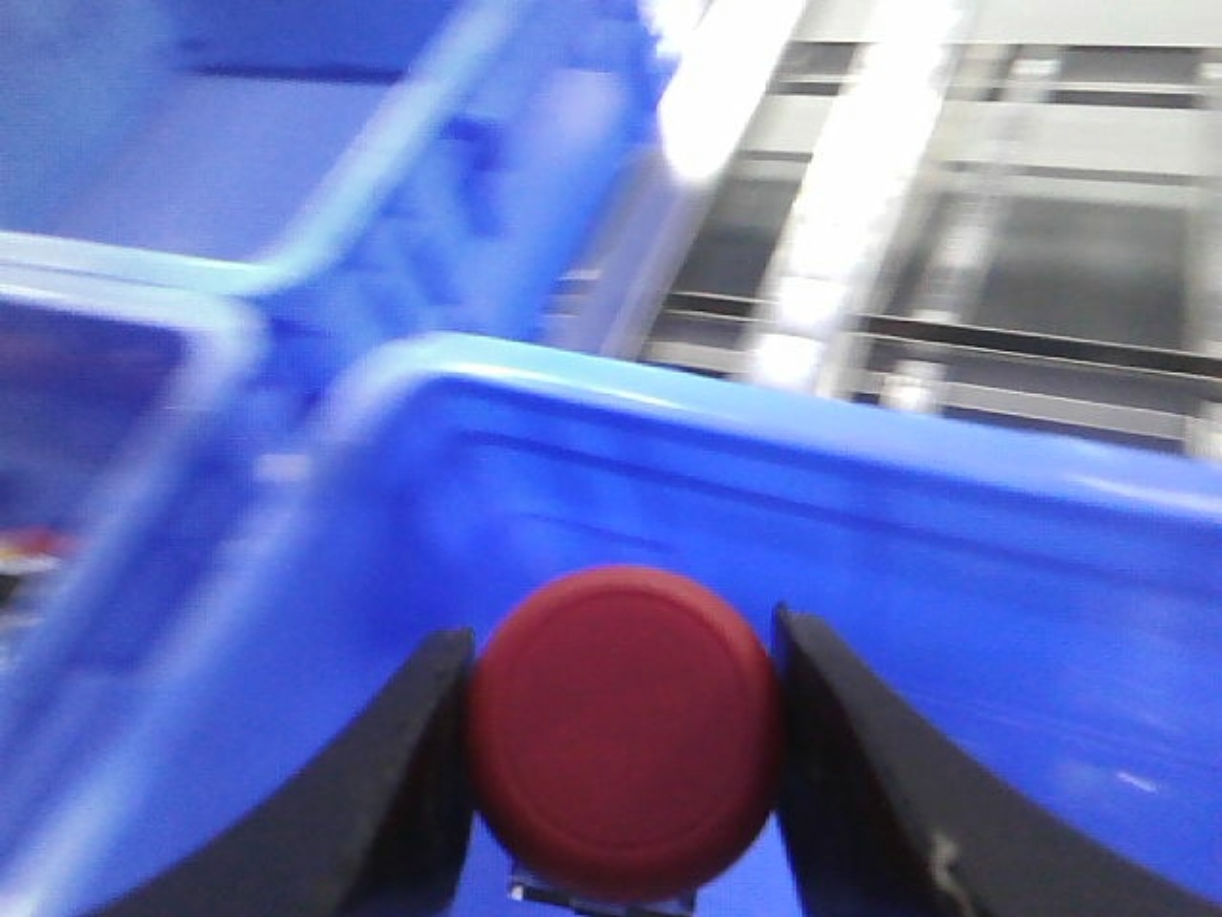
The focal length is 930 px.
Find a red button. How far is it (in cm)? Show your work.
Pixel: (625, 721)
Edges: (468, 734), (781, 734)
Span in pixels = 781 - 468 = 313 px
Real span ≈ 3.4 cm
Depth = focal length · real span / span in pixels = 930 · 3.4 / 313 = 10.1 cm
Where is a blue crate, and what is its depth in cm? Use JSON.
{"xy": [1024, 577], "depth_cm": 23.1}
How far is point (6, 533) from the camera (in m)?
0.44
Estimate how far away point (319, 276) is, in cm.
30.6
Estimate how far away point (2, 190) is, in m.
0.59
